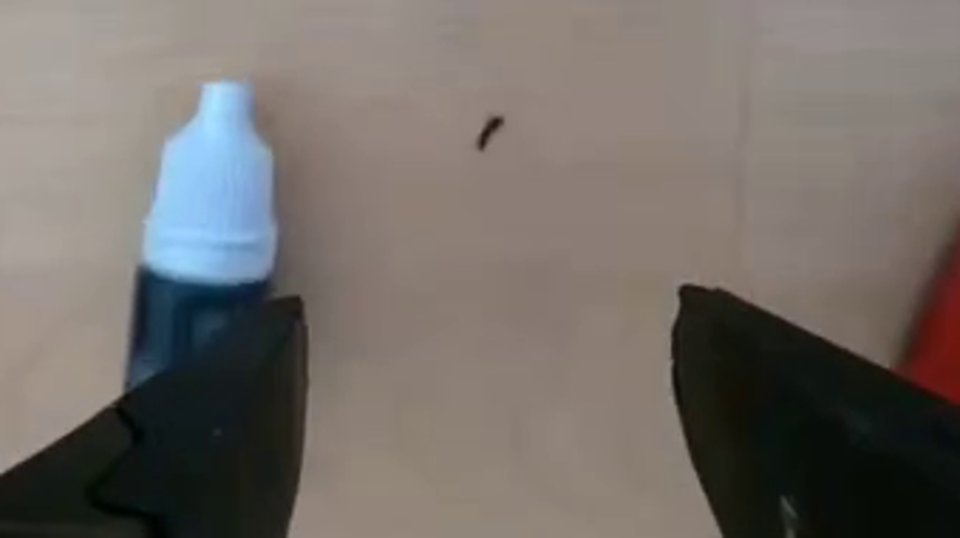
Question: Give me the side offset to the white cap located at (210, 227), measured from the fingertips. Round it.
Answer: Left: 3 centimetres

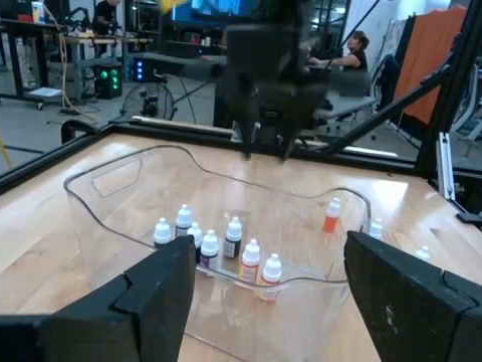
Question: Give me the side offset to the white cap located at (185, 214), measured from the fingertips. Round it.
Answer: Left: 7 centimetres

